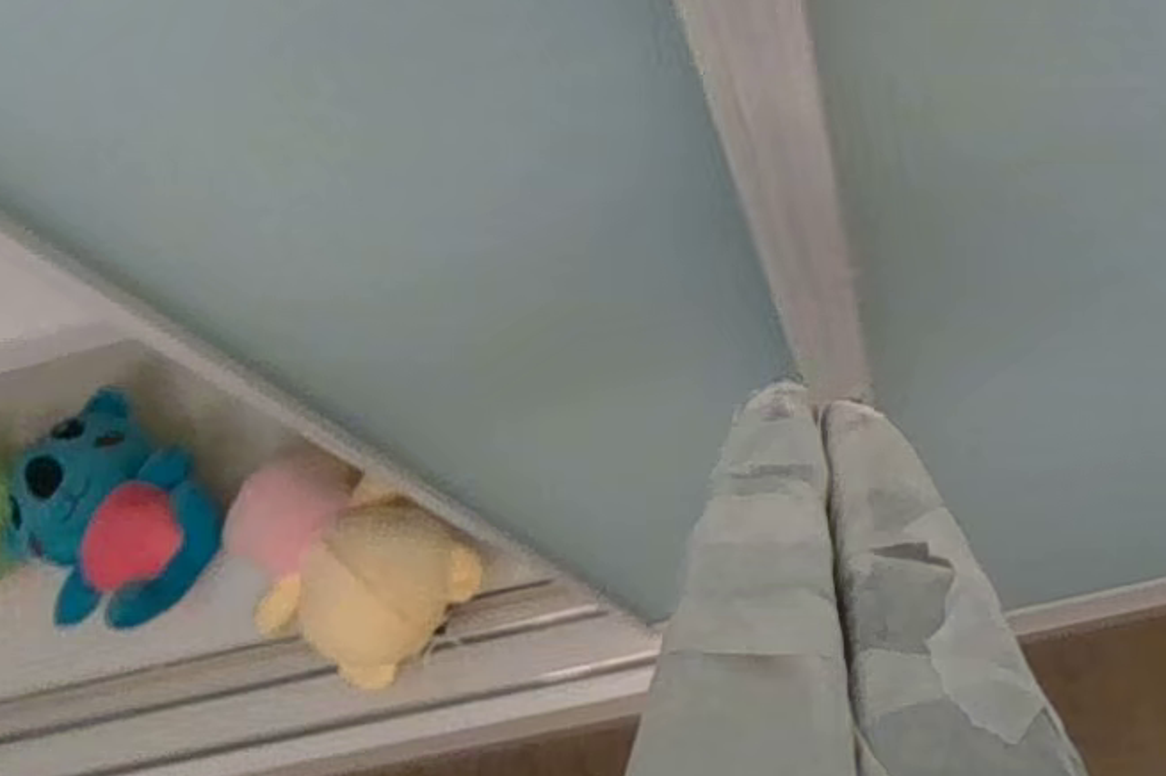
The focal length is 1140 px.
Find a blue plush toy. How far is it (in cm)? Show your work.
Position in the image: (113, 517)
Endpoints: (34, 556), (190, 467)
Size in pixels = sqrt((190 - 34)^2 + (556 - 467)^2) = 180 px
True size: about 13.4 cm
Distance = focal length * true size / size in pixels = 1140 * 13.4 / 180 = 84.9 cm
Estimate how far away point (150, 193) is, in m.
0.237
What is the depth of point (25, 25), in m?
0.188
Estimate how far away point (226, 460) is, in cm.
91.4
